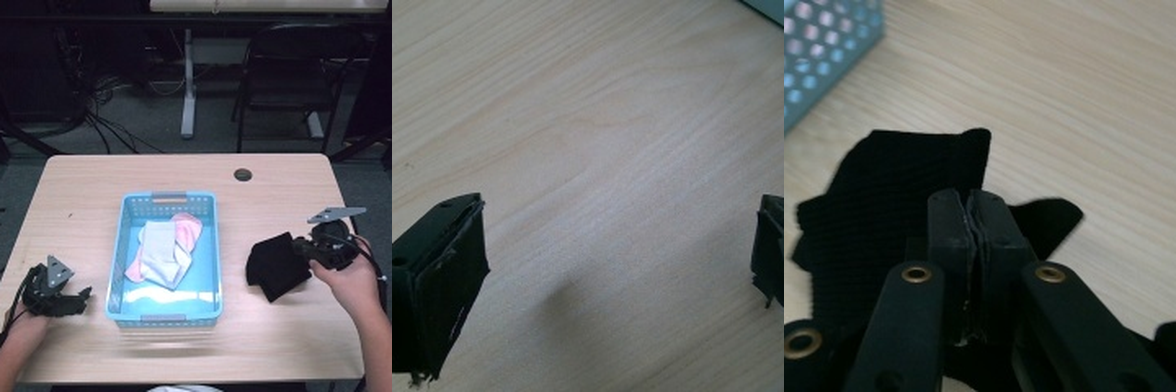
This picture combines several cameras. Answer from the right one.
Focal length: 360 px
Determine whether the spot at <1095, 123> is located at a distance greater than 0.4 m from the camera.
No.
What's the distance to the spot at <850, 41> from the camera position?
0.251 m.
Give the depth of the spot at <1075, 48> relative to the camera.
The depth is 0.303 m.
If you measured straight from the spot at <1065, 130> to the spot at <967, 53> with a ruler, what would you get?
It's about 0.101 m.
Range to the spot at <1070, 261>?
Roughly 0.224 m.
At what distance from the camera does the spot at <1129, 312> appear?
0.215 m from the camera.
